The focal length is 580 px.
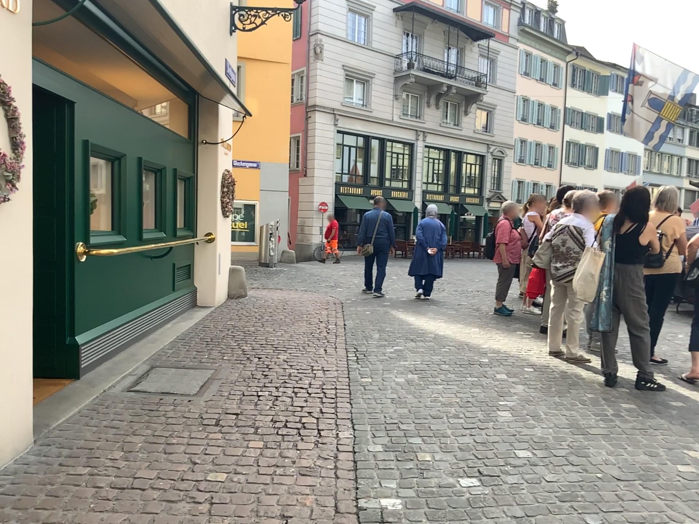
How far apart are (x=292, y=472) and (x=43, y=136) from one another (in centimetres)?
286

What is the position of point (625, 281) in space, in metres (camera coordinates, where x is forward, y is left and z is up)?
(4.56, -2.21, -0.15)

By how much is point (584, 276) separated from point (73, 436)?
3.97m

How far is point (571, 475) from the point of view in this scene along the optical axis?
298 centimetres

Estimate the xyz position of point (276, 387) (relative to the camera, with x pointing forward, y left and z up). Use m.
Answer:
(4.47, 0.52, -0.96)

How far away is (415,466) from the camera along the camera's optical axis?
10.2 ft

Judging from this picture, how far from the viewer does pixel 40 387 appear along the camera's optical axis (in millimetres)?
4086

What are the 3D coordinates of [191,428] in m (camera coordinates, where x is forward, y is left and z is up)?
(3.55, 0.93, -1.01)

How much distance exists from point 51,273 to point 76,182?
0.68 m

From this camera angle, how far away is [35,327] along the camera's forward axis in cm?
418

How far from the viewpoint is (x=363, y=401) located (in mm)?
4254

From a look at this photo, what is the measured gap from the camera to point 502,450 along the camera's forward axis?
3297mm

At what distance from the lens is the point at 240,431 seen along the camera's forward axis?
355 centimetres

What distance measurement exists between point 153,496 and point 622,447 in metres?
2.57

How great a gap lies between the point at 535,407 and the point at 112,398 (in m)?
2.93

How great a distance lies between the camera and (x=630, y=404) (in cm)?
414

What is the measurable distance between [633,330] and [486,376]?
121 centimetres

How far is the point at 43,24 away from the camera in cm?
296
